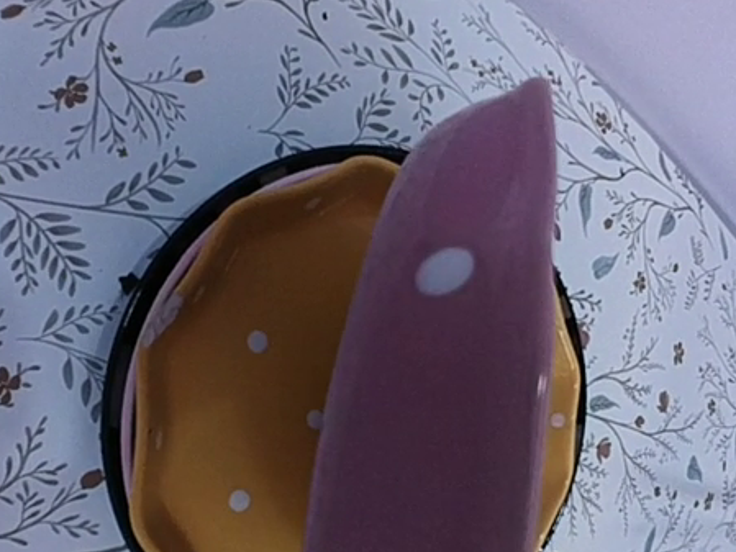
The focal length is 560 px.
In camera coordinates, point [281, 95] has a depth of 0.23 m.
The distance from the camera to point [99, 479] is 0.18 m.
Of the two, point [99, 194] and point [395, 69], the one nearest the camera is point [99, 194].
